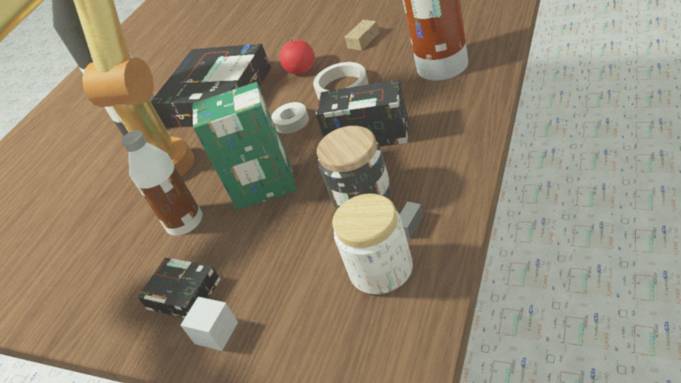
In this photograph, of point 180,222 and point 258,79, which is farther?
point 258,79

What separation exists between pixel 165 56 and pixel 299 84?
1.327ft

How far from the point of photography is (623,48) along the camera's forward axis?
2.47 meters

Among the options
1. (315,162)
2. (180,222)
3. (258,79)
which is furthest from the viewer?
(258,79)

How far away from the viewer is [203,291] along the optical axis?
2.555ft

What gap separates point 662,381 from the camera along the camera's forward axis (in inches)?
58.41

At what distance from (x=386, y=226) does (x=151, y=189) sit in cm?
35.7

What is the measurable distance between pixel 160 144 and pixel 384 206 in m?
0.45

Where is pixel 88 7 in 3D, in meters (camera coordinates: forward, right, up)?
(0.840, -0.353, 0.258)

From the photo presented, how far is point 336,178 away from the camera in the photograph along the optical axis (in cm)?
78.2

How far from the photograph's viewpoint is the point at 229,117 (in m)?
0.80

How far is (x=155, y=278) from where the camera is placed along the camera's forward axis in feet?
2.62

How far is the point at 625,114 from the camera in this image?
7.183 feet

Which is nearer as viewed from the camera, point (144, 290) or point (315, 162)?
point (144, 290)

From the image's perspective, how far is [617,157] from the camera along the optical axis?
2.05 metres

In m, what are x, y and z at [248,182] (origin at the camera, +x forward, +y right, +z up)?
(0.872, -0.134, 0.013)

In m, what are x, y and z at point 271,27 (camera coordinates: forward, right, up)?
(1.314, -0.152, 0.359)

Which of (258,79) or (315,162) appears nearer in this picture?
(315,162)

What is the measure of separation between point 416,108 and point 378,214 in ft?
1.12

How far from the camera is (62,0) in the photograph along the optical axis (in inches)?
37.72

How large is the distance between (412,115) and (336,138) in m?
0.20

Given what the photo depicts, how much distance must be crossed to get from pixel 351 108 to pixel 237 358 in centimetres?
38.8

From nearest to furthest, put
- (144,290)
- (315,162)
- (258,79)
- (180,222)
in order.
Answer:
(144,290)
(180,222)
(315,162)
(258,79)
